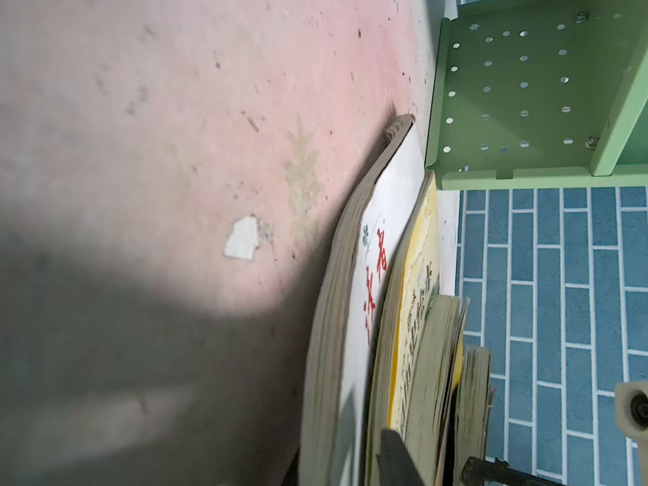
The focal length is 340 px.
(1) Checking: how far is pixel column 318, row 174 from pixel column 63, row 384?
A) 83 mm
B) 163 mm
Solution: A) 83 mm
(2) At what distance from the camera does pixel column 632, row 22 appear?
A) 1436 mm
B) 178 mm
C) 717 mm
D) 358 mm
Solution: B) 178 mm
(3) Next, the distance between pixel column 421, row 30 and pixel column 632, row 22.
A) 130 mm
B) 257 mm
C) 66 mm
D) 34 mm
Solution: A) 130 mm
(4) Work out how much farther pixel column 464, row 70 lies from the camera than pixel column 318, row 174 does.
A) 203 mm
B) 122 mm
Solution: A) 203 mm
